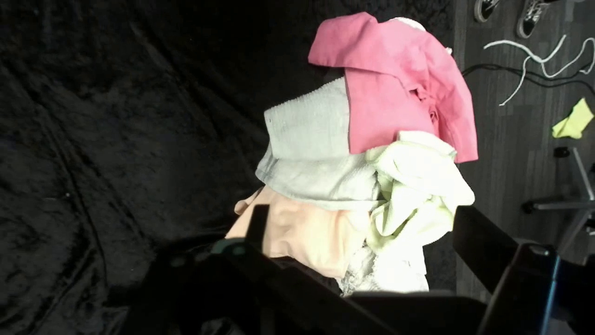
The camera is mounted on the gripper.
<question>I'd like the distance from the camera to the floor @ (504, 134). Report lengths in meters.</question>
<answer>1.923 meters</answer>
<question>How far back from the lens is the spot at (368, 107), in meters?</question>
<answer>0.455 meters</answer>
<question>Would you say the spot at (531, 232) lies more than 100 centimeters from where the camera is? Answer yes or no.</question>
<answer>yes</answer>
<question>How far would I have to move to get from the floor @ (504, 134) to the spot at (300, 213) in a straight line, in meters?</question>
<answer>1.862 meters</answer>
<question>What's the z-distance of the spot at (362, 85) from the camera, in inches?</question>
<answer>18.2 inches</answer>
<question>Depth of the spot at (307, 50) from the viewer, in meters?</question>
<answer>0.508 meters</answer>
